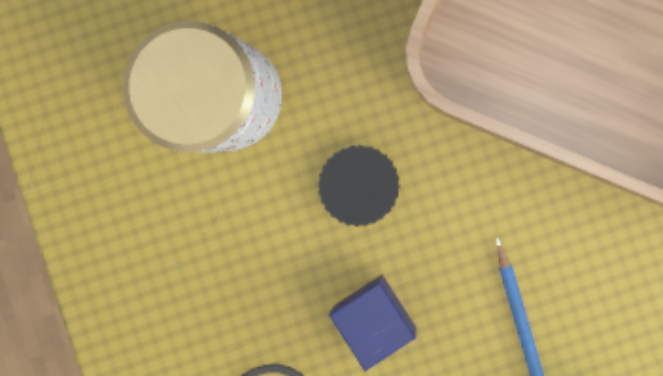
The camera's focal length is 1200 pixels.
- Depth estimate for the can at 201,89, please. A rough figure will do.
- 61 cm or so.
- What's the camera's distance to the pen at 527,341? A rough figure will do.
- Around 71 cm.
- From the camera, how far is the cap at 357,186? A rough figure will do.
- Roughly 71 cm from the viewpoint.
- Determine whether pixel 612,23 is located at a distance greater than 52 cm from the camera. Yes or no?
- Yes
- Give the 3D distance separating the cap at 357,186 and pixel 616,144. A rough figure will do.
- About 16 cm.
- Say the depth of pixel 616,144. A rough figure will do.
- Looks like 71 cm.
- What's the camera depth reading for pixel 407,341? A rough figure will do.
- It's roughly 68 cm from the lens.
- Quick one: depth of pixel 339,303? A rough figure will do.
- 72 cm or so.
